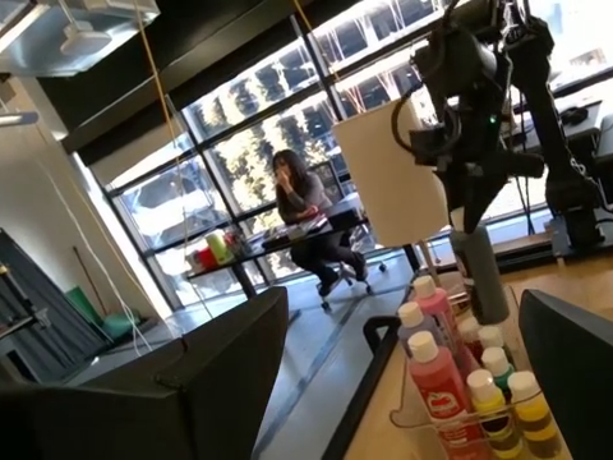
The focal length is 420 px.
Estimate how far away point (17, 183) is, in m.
4.11
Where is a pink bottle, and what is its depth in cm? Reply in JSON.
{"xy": [432, 368], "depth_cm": 43.4}
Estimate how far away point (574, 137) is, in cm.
110.0
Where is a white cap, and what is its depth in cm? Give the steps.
Position in the image: (420, 340)
Opposite edges: (417, 332), (428, 361)
Apparent size = √((428 - 417)² + (361 - 332)²) = 31 px
True size ≈ 3.2 cm
Depth = focal length · true size / apparent size = 420 · 3.2 / 31 = 43.4 cm
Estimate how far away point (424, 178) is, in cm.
72.2
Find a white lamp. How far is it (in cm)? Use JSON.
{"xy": [401, 192], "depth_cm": 74.1}
